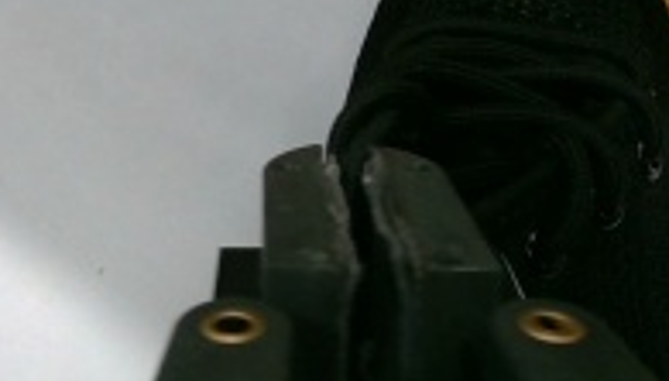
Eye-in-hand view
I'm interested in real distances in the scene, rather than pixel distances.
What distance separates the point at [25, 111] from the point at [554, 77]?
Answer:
7.7 inches
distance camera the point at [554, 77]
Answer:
6.1 inches
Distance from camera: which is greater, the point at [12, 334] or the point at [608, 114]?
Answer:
the point at [12, 334]
